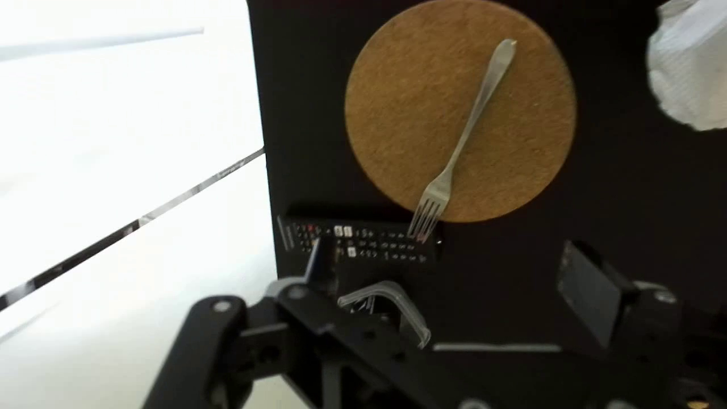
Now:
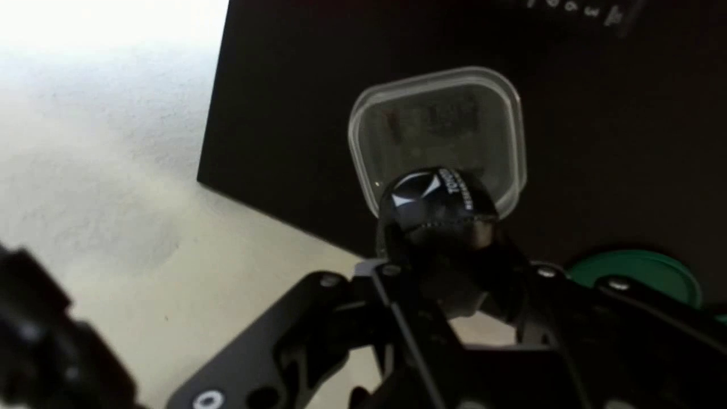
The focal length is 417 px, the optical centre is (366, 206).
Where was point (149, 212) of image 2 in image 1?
hidden
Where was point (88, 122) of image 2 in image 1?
hidden
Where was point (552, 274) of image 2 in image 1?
on the gripper
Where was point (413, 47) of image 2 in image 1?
[354, 270]
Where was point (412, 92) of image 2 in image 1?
[352, 298]
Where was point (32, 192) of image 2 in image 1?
hidden
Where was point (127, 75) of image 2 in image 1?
[244, 277]
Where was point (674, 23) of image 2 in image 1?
[460, 246]
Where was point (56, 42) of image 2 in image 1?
[210, 266]
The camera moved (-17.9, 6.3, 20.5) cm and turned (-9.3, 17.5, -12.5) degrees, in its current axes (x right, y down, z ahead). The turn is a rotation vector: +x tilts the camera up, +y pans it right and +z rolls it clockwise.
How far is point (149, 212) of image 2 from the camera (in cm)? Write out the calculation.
Match in image 1: hidden, so can't triangulate
Depth by eye ≈ 28.0 cm
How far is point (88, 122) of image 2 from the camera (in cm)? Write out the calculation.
Match in image 1: hidden, so can't triangulate
Depth by eye ≈ 31.7 cm
